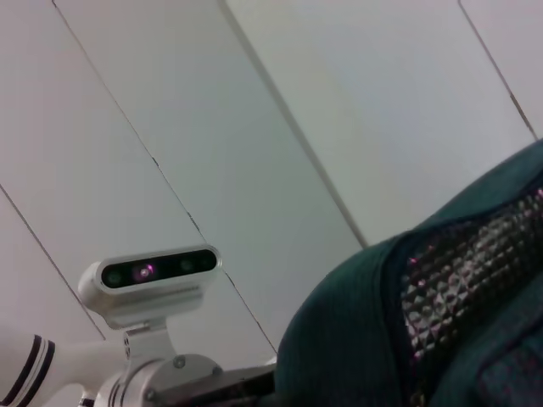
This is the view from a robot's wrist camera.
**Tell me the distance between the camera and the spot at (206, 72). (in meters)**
1.34

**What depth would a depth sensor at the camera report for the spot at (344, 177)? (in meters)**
1.20

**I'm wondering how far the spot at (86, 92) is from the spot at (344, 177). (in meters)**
0.68

